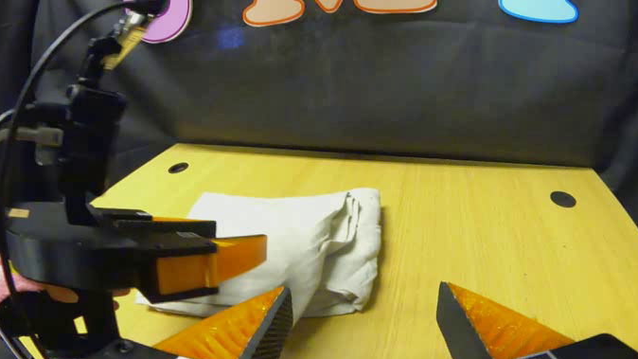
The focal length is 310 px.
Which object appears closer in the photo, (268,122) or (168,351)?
(168,351)

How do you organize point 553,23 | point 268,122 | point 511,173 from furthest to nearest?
point 268,122, point 511,173, point 553,23

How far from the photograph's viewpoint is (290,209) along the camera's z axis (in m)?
0.416

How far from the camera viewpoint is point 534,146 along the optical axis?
1.659 ft

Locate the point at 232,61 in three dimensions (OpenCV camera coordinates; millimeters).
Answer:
(-194, -283, 595)

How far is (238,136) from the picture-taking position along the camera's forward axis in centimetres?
71.8

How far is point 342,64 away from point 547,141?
45.3 cm

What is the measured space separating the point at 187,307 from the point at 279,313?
0.252 meters

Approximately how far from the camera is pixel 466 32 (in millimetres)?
430

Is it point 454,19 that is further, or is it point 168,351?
point 454,19

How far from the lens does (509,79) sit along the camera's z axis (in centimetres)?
44.9

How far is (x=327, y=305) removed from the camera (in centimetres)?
32.3

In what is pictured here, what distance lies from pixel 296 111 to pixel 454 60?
1.115 feet

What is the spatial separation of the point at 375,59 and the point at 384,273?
0.414m

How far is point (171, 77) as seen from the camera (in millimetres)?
645

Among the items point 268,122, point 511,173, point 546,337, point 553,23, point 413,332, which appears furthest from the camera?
point 268,122

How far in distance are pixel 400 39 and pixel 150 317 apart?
0.637 meters

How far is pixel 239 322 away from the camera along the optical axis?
116mm

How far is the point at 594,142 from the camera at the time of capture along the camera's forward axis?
447mm

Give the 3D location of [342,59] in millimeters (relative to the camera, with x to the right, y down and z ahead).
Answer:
(38, -255, 532)

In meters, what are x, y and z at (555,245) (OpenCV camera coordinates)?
(0.348, 0.120, 0.348)

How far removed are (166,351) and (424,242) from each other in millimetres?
396

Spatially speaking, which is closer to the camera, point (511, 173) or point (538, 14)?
point (538, 14)
